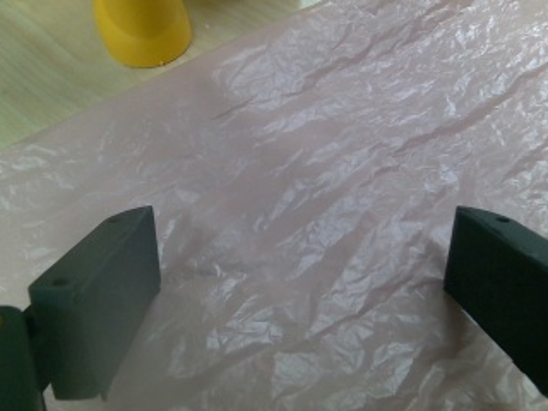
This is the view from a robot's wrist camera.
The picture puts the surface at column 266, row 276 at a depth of 10.6 centimeters.
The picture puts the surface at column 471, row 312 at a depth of 8.4 centimeters.
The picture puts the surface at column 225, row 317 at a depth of 10.1 centimeters.
